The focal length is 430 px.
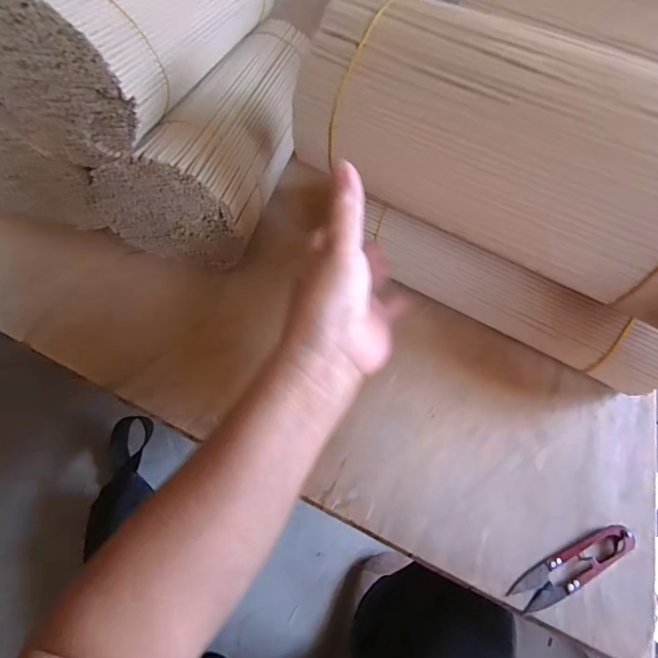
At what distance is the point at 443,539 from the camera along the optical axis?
1.042ft

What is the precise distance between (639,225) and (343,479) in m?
0.259

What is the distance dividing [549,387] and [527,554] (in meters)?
0.155

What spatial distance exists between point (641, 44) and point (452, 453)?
1.357 feet

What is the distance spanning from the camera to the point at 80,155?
37.5cm

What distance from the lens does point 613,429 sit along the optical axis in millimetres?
379

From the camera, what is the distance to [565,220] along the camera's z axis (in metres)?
0.264

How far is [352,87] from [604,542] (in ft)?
1.240

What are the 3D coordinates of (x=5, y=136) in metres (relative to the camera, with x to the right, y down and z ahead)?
(-0.280, -0.167, 0.373)

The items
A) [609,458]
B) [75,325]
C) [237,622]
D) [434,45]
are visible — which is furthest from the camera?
[237,622]

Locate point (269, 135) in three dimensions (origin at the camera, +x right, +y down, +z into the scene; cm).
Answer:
(-6.1, -19.9, 44.3)

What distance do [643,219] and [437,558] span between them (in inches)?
10.09

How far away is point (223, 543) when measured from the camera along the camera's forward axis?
22.6 centimetres

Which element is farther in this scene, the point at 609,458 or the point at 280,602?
the point at 280,602

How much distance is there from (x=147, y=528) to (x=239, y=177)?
297 millimetres

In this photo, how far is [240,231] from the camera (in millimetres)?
401

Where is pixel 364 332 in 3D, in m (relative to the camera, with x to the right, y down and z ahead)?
(0.020, 0.002, 0.247)

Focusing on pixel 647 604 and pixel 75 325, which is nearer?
pixel 647 604

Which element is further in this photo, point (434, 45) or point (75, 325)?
point (75, 325)

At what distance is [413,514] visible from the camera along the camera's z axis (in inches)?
12.83

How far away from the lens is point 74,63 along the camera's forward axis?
0.308 metres

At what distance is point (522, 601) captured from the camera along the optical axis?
296 mm

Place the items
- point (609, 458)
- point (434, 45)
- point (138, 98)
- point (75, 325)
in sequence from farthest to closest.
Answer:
1. point (75, 325)
2. point (609, 458)
3. point (138, 98)
4. point (434, 45)
